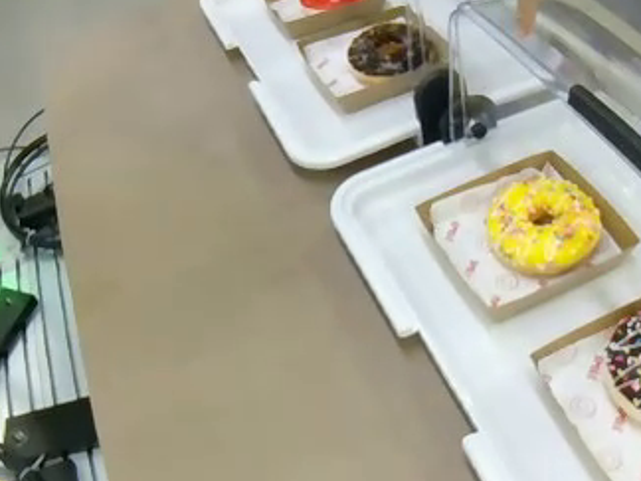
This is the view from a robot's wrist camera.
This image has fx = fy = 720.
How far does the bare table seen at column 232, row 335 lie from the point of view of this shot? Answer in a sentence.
The bare table seen at column 232, row 335 appears at a camera distance of 59.4 cm.
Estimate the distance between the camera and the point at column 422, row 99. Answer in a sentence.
Looking through the camera, the point at column 422, row 99 is about 66.4 cm away.
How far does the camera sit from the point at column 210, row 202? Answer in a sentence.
The depth of the point at column 210, row 202 is 71.0 cm.
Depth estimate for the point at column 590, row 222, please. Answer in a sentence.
The point at column 590, row 222 has a depth from the camera of 54.8 cm.
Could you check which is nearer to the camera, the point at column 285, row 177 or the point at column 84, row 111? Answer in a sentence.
Of the point at column 285, row 177 and the point at column 84, row 111, the camera is closer to the point at column 285, row 177.
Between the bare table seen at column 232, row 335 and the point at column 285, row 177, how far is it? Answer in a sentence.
The Euclidean distance from the point at column 285, row 177 to the bare table seen at column 232, row 335 measures 18.8 cm.
